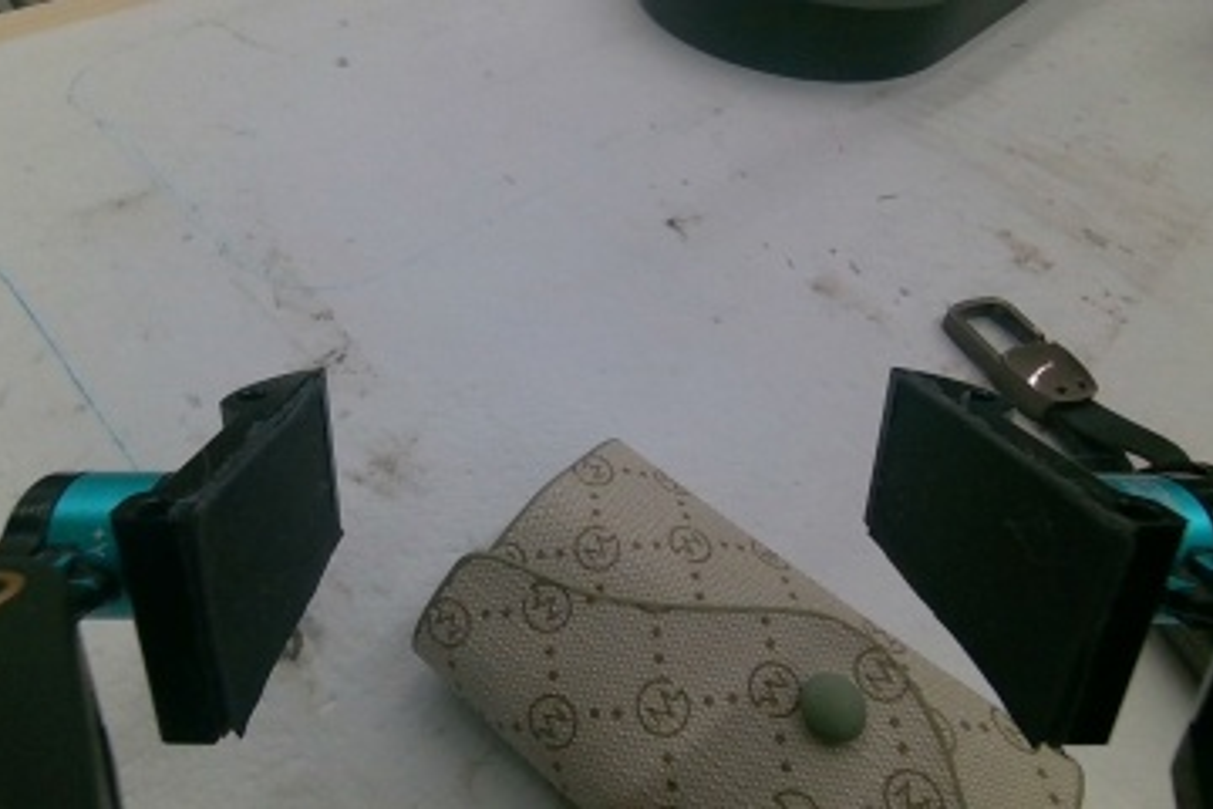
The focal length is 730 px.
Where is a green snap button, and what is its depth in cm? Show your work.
Location: (833, 709)
Edge pixels: (830, 672), (830, 743)
Span in the image = 743 - 672 = 71 px
Actual span ≈ 1.0 cm
Depth = focal length × actual span / span in the image = 730 × 1.0 / 71 = 10.3 cm
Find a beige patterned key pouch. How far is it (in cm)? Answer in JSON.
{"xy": [736, 672], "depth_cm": 11.9}
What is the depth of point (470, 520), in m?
0.167
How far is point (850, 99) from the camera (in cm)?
29.8
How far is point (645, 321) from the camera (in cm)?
21.0
